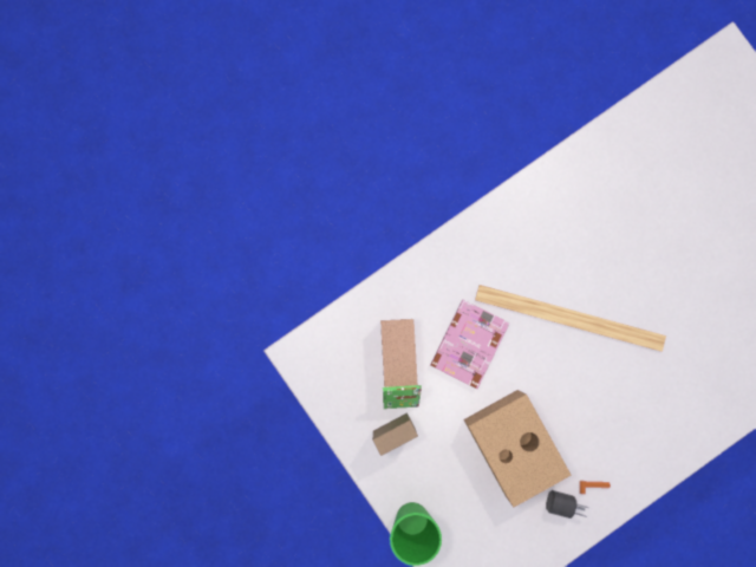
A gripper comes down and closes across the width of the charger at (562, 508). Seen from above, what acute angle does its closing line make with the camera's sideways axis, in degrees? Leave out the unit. 80
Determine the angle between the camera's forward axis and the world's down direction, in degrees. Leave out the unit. 3
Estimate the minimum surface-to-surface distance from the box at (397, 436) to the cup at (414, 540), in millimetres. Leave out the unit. 81
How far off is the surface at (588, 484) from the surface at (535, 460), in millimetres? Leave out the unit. 112
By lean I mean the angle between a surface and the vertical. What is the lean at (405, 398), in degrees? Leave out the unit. 23
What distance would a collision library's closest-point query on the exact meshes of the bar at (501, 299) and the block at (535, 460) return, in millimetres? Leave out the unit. 108
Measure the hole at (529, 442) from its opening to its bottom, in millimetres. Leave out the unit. 48
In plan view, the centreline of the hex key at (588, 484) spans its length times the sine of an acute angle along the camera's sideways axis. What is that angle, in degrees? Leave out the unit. 87
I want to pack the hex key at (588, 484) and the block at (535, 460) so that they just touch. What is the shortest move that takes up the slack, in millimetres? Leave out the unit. 34
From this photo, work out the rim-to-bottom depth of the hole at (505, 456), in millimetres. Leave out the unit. 24
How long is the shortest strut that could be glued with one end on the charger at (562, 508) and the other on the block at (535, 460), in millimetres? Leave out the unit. 22
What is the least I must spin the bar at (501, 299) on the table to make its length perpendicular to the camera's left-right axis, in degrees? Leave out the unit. 79
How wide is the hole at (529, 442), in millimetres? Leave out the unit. 27
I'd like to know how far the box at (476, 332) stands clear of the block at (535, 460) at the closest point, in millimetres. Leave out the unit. 30
